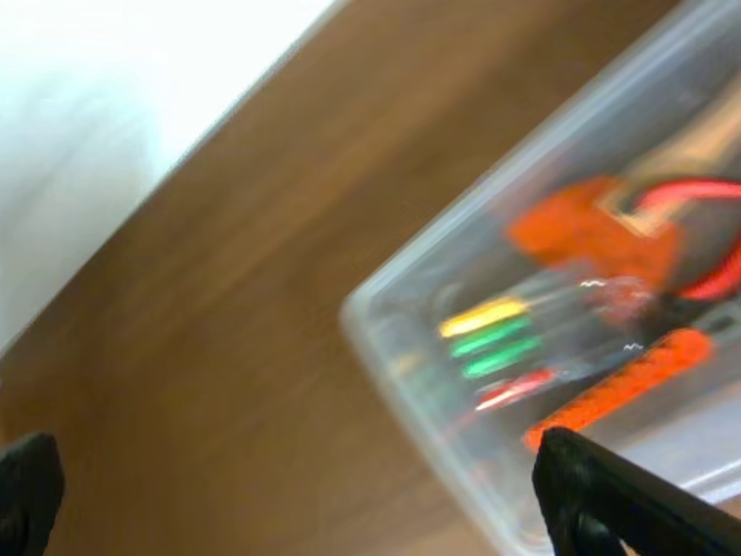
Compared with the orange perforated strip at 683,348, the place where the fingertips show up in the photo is lower.
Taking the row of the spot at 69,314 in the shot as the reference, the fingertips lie below it.
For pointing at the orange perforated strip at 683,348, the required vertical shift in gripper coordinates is down.
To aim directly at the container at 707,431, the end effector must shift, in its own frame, down.
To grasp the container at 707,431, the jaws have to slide right.
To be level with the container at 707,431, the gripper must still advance 16.9 cm.
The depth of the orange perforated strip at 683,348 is 29.8 cm.
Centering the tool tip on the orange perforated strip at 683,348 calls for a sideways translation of 22.9 cm right.
